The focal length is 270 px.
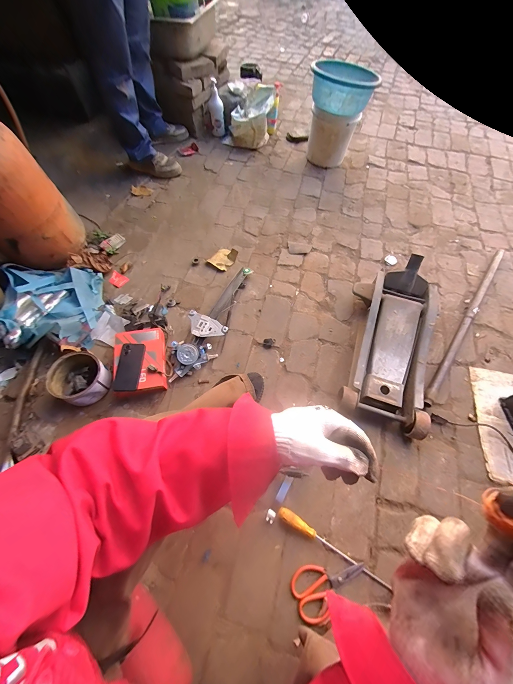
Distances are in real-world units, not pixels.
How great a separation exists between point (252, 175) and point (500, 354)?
1429mm

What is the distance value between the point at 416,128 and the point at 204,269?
1756mm

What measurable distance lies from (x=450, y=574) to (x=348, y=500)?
63.9cm

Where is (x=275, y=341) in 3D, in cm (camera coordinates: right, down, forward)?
(6.9, -0.2, 97.8)

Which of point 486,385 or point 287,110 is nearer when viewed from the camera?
point 486,385

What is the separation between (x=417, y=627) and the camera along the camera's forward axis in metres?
0.212

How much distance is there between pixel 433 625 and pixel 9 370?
3.781 ft

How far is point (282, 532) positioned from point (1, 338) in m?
0.986

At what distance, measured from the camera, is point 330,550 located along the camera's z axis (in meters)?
0.682

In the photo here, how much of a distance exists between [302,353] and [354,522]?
0.520m

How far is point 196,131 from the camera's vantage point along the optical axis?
1655mm

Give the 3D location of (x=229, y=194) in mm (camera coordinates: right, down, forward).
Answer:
(-145, -785, 1416)

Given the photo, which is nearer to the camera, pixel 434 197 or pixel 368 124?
pixel 434 197

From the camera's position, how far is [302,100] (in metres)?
2.007

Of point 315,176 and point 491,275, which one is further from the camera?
point 315,176

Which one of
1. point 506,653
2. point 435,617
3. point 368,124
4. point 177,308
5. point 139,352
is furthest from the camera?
point 368,124

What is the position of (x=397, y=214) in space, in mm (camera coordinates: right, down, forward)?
(704, -637, 1327)

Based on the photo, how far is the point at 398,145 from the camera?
5.382 feet

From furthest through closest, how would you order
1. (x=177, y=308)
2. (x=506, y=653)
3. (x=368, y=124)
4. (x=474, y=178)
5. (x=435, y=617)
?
(x=368, y=124)
(x=474, y=178)
(x=177, y=308)
(x=435, y=617)
(x=506, y=653)

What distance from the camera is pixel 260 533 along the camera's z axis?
2.302ft

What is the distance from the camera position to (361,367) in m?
0.846

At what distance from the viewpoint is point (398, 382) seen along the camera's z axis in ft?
2.786

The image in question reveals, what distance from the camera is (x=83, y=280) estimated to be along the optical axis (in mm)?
958
